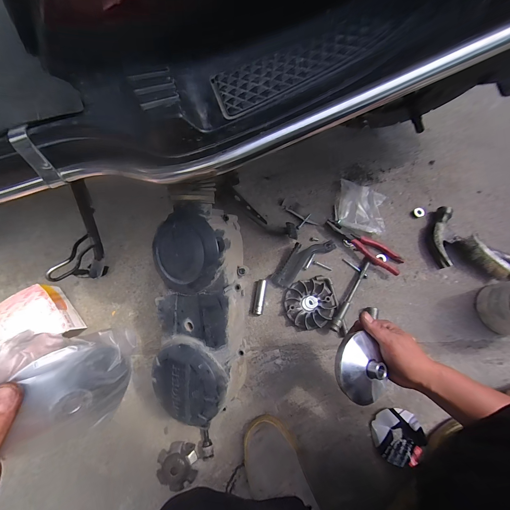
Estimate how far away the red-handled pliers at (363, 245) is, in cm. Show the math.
Edges: (326, 223), (403, 262)
Actual size across the line of sight ≈ 21.0 cm
Size in pixels = sqrt((403 - 326)^2 + (262 - 223)^2) = 86 px
Focal length ≈ 250 px
Depth = focal length * actual size / size in pixels = 250 * 21.0 / 86 = 61.0 cm
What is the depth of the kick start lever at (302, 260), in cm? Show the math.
Edges: (275, 286), (331, 240)
Actual size across the line of sight ≈ 17.2 cm
Size in pixels = sqrt((331 - 275)^2 + (286 - 240)^2) = 72 px
Depth = focal length * actual size / size in pixels = 250 * 17.2 / 72 = 59.7 cm
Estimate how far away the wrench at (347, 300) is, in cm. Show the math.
Edges: (364, 258), (337, 333)
Actual size across the line of sight ≈ 18.1 cm
Size in pixels = sqrt((364 - 337)^2 + (333 - 258)^2) = 80 px
Depth = focal length * actual size / size in pixels = 250 * 18.1 / 80 = 56.6 cm
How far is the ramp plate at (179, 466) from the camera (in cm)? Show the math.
Edges: (176, 441), (176, 492)
Actual size across the line of sight ≈ 10.2 cm
Size in pixels = 492 - 441 = 51 px
Depth = focal length * actual size / size in pixels = 250 * 10.2 / 51 = 50.0 cm
